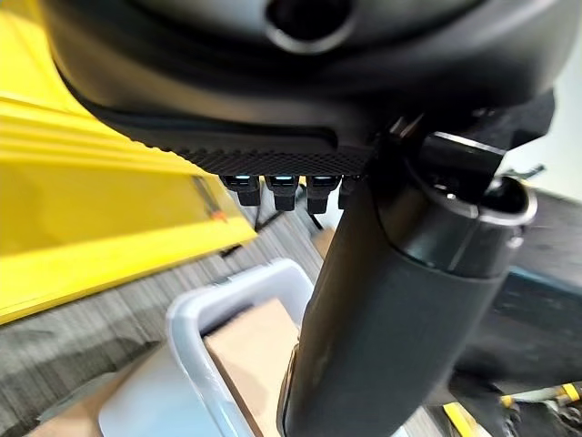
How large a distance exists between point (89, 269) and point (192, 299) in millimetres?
252

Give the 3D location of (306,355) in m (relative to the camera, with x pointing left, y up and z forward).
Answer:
(0.000, -0.038, 0.084)

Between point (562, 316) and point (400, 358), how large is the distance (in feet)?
0.37

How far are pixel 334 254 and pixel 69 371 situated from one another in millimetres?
664

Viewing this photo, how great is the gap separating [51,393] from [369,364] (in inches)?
25.67

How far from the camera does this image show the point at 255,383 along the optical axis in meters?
0.42

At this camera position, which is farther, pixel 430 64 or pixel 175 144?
pixel 175 144

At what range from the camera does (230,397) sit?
1.044 feet

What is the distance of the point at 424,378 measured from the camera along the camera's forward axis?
66 mm

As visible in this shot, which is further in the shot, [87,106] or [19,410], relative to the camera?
[19,410]

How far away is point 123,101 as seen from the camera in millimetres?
57

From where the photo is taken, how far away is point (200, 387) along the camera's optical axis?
1.052 feet

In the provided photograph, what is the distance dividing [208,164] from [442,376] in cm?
8.4

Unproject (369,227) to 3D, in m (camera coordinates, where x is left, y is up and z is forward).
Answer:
(-0.013, 0.001, 0.057)

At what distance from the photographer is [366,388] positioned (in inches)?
2.84

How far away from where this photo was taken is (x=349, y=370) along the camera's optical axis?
71mm

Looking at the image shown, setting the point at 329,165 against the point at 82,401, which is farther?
the point at 82,401

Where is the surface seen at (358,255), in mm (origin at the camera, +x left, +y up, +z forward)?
(-12, -6, 61)

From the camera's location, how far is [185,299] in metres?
0.35

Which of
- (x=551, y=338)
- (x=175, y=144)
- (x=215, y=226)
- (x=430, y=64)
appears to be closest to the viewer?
(x=430, y=64)

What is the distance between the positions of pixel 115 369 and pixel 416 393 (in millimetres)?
677

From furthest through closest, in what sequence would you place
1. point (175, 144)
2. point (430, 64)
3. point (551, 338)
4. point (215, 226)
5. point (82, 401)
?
point (215, 226) → point (82, 401) → point (551, 338) → point (175, 144) → point (430, 64)

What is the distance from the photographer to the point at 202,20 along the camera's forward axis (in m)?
0.04
